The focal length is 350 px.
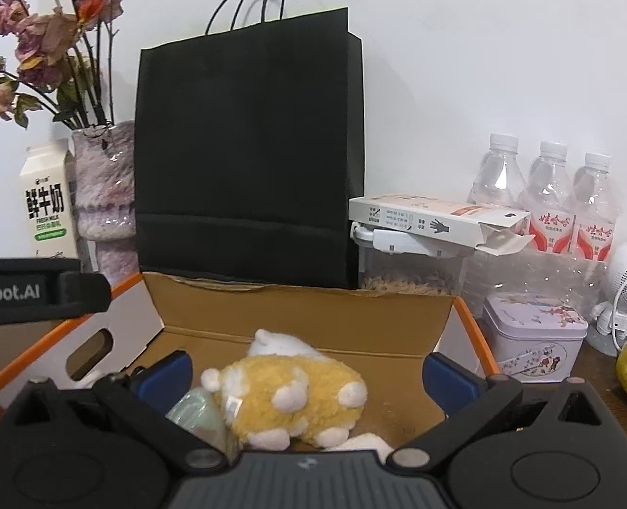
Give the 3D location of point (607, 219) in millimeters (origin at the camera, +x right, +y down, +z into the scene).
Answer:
(332, -44, 296)

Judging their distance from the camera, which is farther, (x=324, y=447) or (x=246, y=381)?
(x=324, y=447)

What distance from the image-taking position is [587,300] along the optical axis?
324 mm

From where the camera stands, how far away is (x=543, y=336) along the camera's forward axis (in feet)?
0.863

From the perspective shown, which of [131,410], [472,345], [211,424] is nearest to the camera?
[131,410]

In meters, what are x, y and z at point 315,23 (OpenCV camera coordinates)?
(0.003, -0.201, 0.259)

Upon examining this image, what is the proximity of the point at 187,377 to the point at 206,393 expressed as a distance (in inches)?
2.86

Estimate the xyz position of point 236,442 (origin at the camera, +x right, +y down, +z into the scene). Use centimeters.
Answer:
(-4.5, 10.9, 18.1)

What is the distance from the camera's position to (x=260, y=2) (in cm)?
36.9

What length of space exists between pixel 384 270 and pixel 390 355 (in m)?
0.084

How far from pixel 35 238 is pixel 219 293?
0.295 m

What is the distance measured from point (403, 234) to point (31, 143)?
0.761 metres

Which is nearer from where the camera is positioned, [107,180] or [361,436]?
[361,436]

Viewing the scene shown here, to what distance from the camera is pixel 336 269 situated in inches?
12.73

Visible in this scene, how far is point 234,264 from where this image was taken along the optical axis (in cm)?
35.6

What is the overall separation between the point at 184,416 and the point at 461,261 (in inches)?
10.00

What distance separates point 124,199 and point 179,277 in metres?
0.136

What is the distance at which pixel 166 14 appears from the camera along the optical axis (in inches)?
15.75

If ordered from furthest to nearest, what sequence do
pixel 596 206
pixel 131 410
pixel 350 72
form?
pixel 596 206, pixel 350 72, pixel 131 410

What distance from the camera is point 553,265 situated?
32.3 cm

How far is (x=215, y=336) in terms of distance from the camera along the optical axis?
1.165 ft

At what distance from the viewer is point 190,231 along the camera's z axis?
0.362 metres

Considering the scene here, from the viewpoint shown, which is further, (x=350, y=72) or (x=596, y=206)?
(x=596, y=206)
